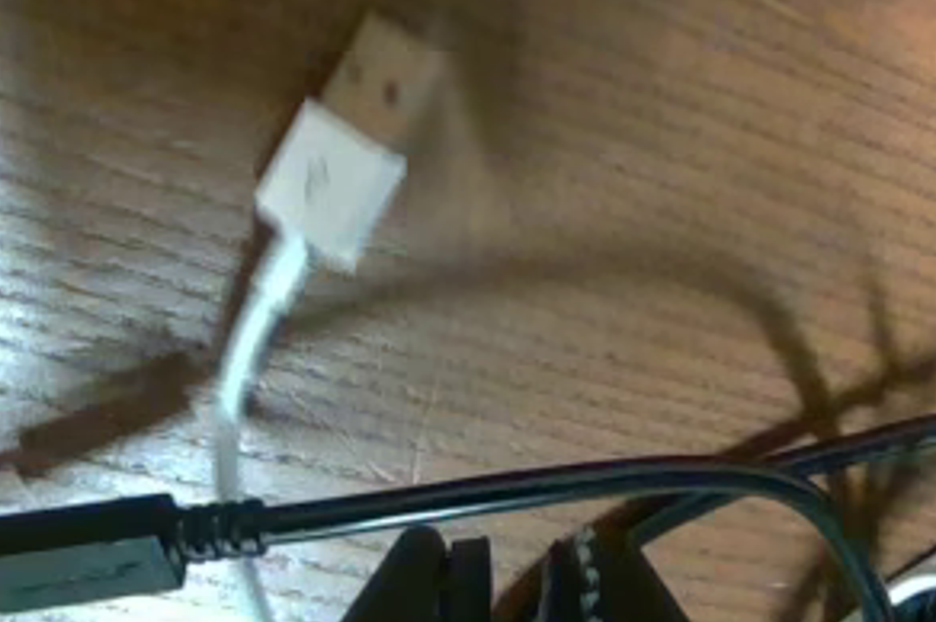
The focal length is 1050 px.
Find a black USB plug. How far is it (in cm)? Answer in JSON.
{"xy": [94, 553], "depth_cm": 12.0}
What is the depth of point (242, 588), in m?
0.139
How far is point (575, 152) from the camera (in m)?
0.135
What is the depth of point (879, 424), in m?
0.165
